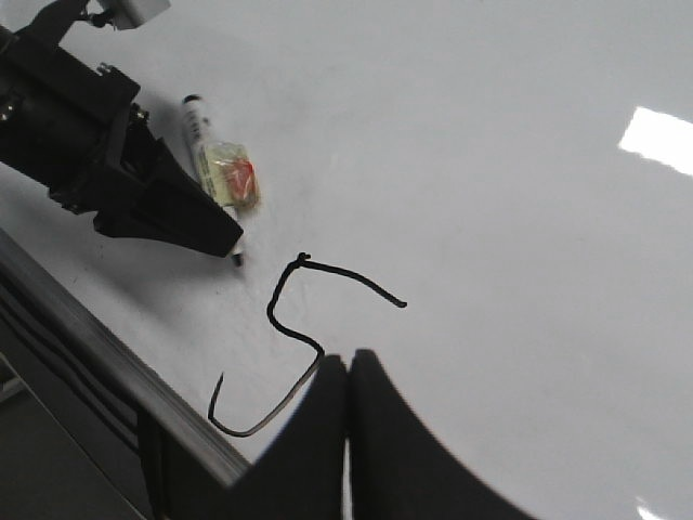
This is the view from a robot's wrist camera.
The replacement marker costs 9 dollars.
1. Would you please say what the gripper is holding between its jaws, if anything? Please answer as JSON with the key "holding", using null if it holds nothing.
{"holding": null}
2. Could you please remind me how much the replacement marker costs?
9 dollars
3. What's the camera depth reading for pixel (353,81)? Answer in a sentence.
It's 0.338 m away.
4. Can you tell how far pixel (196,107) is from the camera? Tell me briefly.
Roughly 0.376 m from the viewpoint.
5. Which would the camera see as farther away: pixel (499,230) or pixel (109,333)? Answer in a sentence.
It's pixel (109,333).
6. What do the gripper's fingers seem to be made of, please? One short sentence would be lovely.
The gripper's fingers seem to be made of black plastic.
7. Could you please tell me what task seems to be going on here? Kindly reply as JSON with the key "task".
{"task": "reaching over a white surface, possibly to handle one of the items lying on it"}
